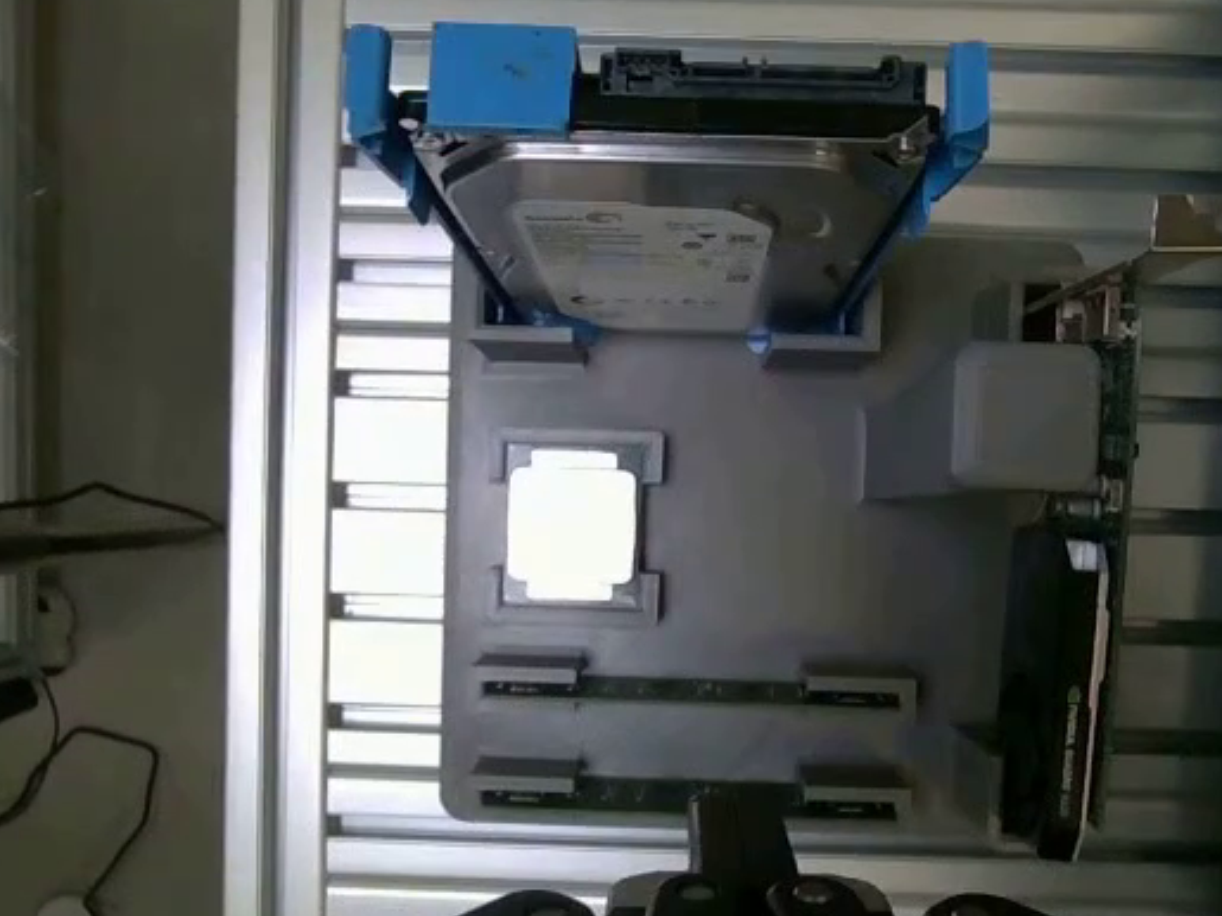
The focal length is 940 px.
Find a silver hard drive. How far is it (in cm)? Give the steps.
Position in the image: (689, 226)
Edges: (389, 175), (944, 196)
Size in the image = √((944 - 389)² + (196 - 175)²) = 555 px
Actual size ≈ 11.3 cm
Distance = focal length · actual size / size in the image = 940 · 11.3 / 555 = 19.1 cm
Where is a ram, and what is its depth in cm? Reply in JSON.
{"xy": [658, 796], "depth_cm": 32.3}
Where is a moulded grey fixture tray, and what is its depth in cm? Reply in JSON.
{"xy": [739, 563], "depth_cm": 32.1}
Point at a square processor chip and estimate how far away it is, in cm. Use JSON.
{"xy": [575, 528], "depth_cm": 30.8}
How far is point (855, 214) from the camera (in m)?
0.202
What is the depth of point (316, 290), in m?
0.330
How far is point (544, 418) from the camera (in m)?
0.321
